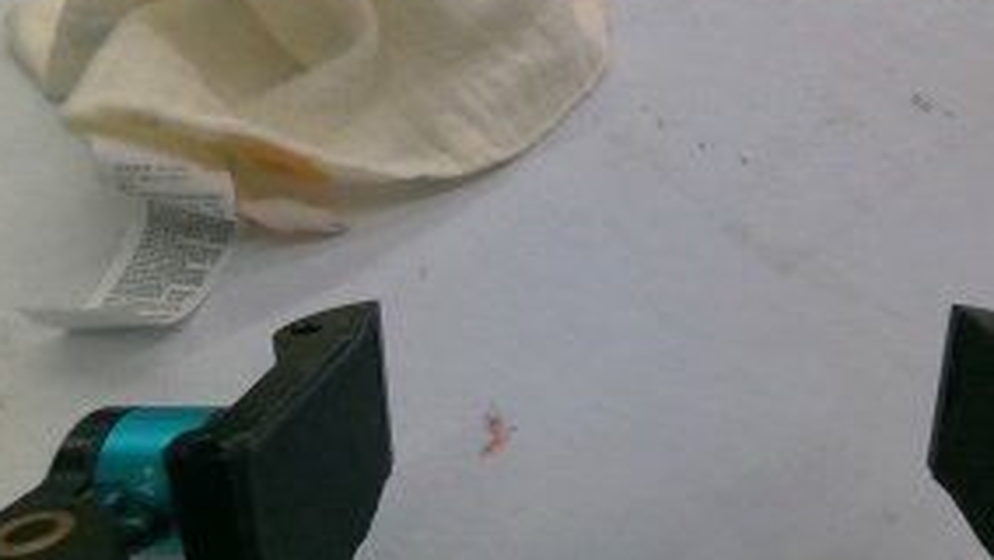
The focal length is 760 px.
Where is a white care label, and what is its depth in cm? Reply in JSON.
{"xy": [176, 246], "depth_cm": 20.5}
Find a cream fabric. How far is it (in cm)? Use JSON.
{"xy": [295, 36], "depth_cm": 22.3}
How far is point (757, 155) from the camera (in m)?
0.24
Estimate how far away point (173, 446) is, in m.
0.07
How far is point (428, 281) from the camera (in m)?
0.20
